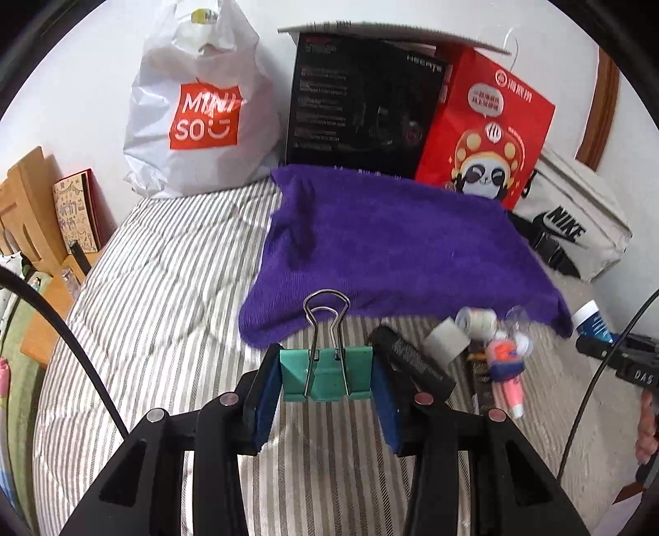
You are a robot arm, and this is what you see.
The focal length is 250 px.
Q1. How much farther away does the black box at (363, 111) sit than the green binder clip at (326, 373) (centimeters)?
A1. approx. 18.2 centimeters

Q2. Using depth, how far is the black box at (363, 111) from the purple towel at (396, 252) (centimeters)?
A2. approx. 20.8 centimeters

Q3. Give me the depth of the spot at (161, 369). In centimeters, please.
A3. approx. 15.4 centimeters

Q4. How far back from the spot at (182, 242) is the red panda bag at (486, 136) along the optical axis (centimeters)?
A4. approx. 4.4 centimeters

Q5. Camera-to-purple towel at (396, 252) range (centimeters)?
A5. approx. 26.6 centimeters

